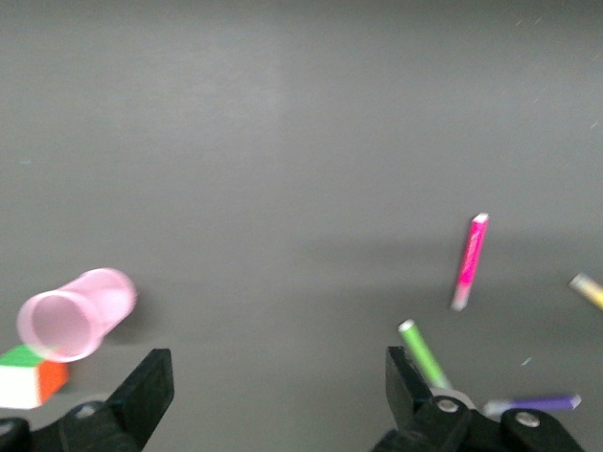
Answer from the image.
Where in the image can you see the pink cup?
x=77, y=314

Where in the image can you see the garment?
I can't see the garment here.

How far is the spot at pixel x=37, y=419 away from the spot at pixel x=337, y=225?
555 mm

